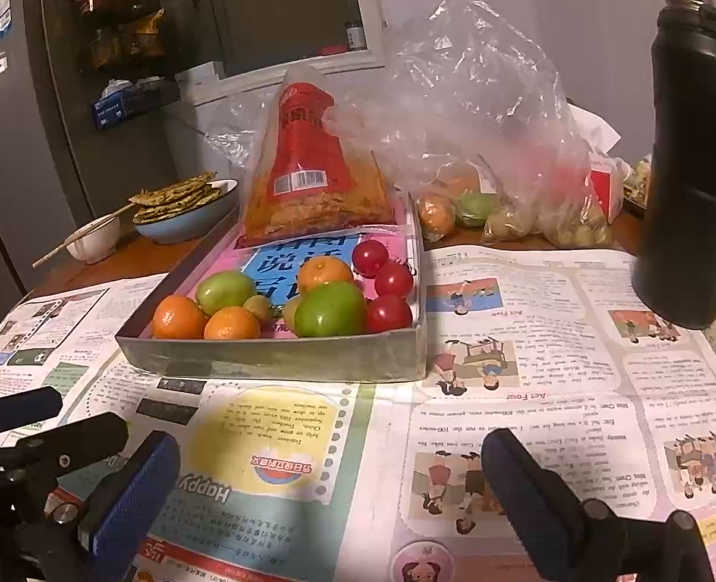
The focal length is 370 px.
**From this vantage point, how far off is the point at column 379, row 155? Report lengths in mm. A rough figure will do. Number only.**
407

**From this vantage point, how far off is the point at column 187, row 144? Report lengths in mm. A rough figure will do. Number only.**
1311

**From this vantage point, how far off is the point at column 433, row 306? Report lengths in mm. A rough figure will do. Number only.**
283

